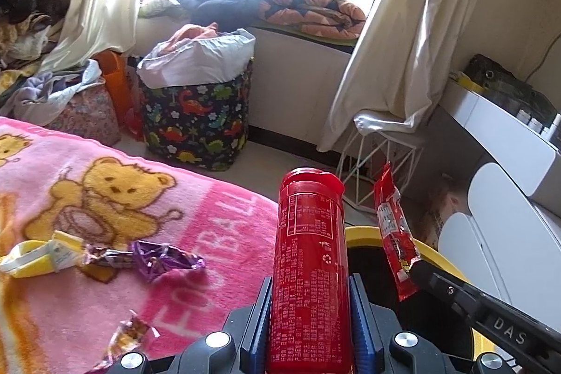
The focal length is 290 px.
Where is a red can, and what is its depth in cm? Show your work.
Pixel: (311, 267)
Edge pixels: (272, 275), (348, 279)
Size in pixels = √((348 − 272)² + (279 − 275)²) = 76 px
Physical size ≈ 2.9 cm
Distance from the camera = focal length × physical size / size in pixels = 290 × 2.9 / 76 = 11.1 cm
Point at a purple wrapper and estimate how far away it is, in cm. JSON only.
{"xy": [160, 260], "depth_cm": 26.8}
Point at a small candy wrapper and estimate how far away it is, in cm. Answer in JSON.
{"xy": [130, 335], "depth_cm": 20.6}
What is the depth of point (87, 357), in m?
0.174
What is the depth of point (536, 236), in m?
0.483
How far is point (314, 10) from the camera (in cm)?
114.5
